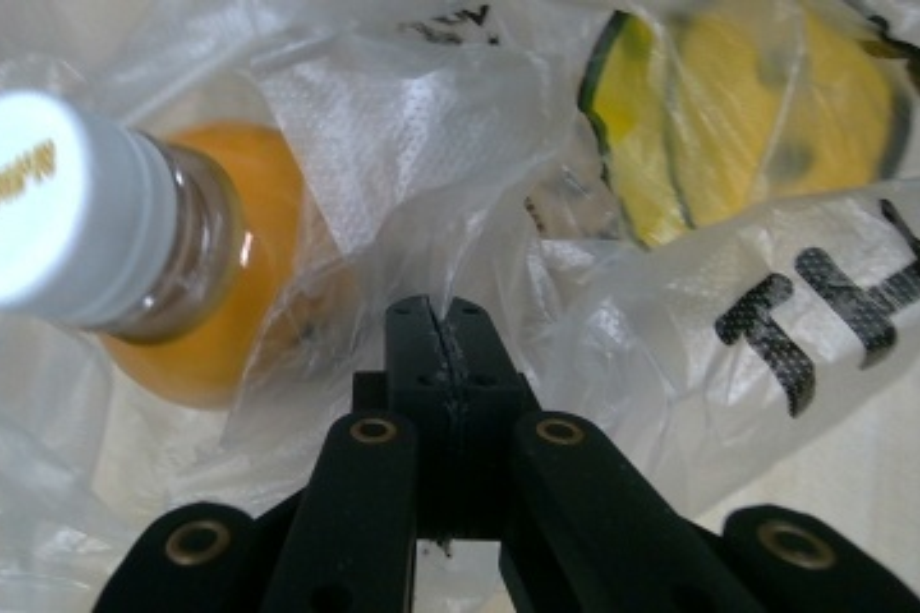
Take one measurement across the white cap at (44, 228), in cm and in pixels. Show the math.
Actual size ≈ 2.7 cm
Opposite edges: (9, 310), (93, 115)
Size in pixels = √((93 - 9)² + (310 - 115)²) = 212 px
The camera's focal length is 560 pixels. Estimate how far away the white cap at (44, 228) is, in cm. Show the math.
Depth = focal length · actual size / size in pixels = 560 · 2.7 / 212 = 7.1 cm
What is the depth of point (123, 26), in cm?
29.3
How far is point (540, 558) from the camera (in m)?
0.068
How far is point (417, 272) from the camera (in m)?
0.122
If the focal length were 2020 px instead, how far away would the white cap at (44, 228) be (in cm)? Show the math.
Depth = focal length · actual size / size in pixels = 2020 · 2.7 / 212 = 25.7 cm
